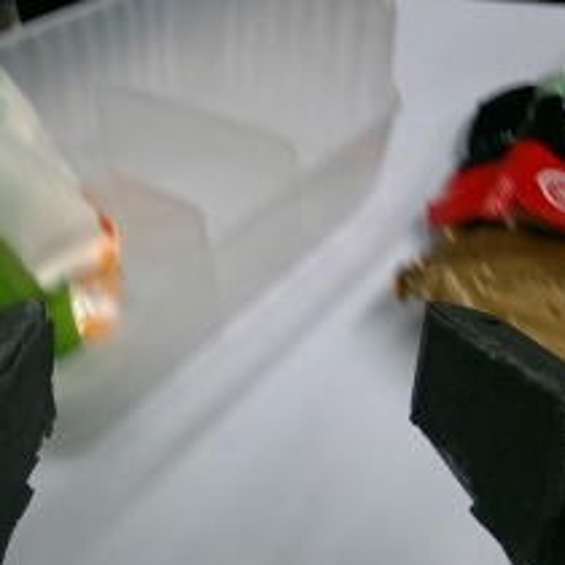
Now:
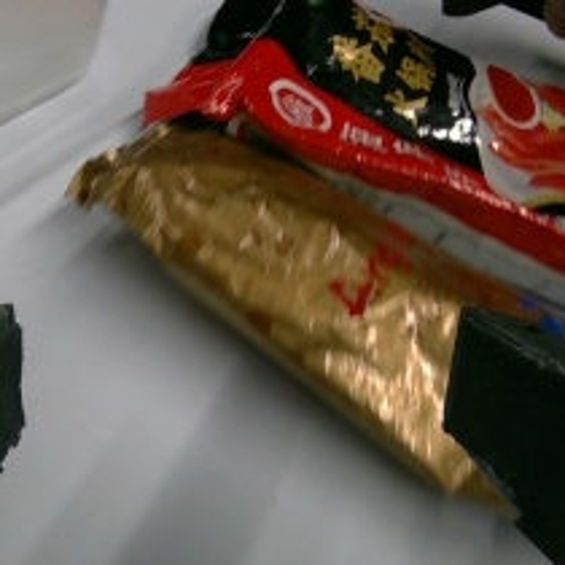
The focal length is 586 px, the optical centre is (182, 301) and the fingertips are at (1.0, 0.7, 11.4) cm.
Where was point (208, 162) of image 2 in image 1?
[497, 254]
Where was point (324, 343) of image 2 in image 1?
out of view
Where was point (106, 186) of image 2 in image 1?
[421, 286]
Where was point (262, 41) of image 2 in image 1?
[523, 143]
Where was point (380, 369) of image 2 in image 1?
out of view
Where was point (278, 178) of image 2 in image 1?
[561, 260]
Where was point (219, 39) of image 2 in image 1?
[479, 145]
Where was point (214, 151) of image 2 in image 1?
[499, 246]
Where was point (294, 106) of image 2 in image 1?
out of view
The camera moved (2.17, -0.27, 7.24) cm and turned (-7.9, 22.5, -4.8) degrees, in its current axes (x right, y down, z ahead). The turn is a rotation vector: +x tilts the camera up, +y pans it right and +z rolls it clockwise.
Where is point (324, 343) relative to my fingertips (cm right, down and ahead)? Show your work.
Match in image 1: out of view, so can't triangulate
Depth by eye ≈ 14.9 cm
Right of the camera = (x - centre x) * depth / focal length = (324 - 182) * 14.9 / 586 = 3.6 cm
Down from the camera = (y - centre y) * depth / focal length = (343 - 301) * 14.9 / 586 = 1.1 cm
From the fingertips = (right, down, depth) - fingertips = (3.6, 1.1, 14.9) - (1.0, 0.7, 11.4) = (2.6, 0.4, 3.5) cm
Would closing now pinch that exact spot? no
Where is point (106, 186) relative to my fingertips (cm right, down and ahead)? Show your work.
Match in image 1: (421, 286)
Lens distortion: small
Without the rotation = (421, 286) rotated by (7.9, -22.5, 4.8) degrees = (184, 217)
Disparity in x = 184 - 106 = 78 px
Pixels from centre = 184 - 182 = 2 px
Depth = (focal length * move right - pixels from centre * move ahead) / disparity = (586 * 2.17 - 2 * 7.24) / 78 = (1271.62 - 14.48) / 78 = 1257.14 / 78 = 16.1 cm
Right of the camera = (x - centre x) * depth / focal length = (106 - 182) * 16.1 / 586 = -2.1 cm
Down from the camera = (y - centre y) * depth / focal length = (186 - 301) * 16.1 / 586 = -3.2 cm
From the fingertips = (right, down, depth) - fingertips = (-2.1, -3.2, 16.1) - (1.0, 0.7, 11.4) = (-3.1, -3.9, 4.7) cm
Would closing now pinch that exact spot? no
